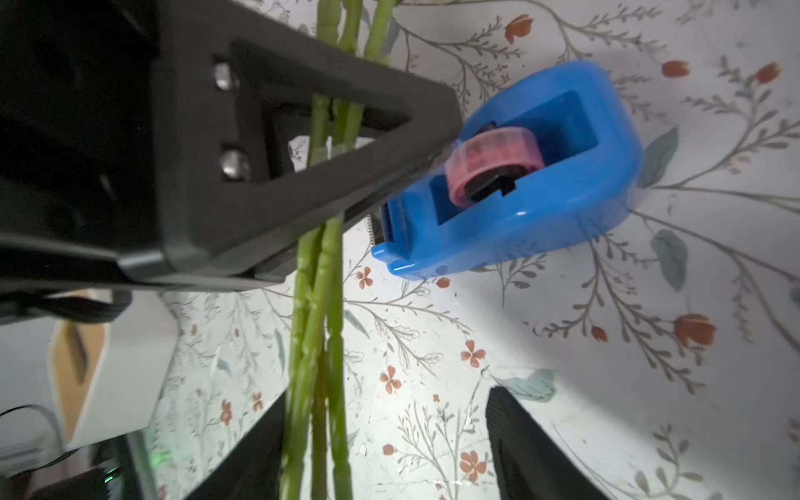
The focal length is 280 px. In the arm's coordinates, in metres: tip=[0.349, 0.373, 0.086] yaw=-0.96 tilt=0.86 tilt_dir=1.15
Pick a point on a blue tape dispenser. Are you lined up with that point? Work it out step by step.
Blue tape dispenser: at (531, 186)
Going straight down, the gripper lands at: (462, 374)
Error right in the picture ~ 0.047 m
Error up in the picture ~ 0.070 m
Picture right, in the arm's axes = (cos(yaw), sin(yaw)) = (cos(-0.96), sin(-0.96)) = (0.574, -0.819)
Picture up, in the arm's axes = (-sin(yaw), cos(yaw)) = (0.819, 0.574)
Move = error right * picture right + error up * picture up = 0.047 * (0.574, -0.819) + 0.070 * (0.819, 0.574) = (0.084, 0.002) m
New position = tip + move = (0.349, 0.373) + (0.084, 0.002) = (0.433, 0.375) m
Distance to move = sqrt(0.084**2 + 0.002**2) = 0.084 m
Lined up (within 0.02 m)? 0.084 >= 0.02, so no
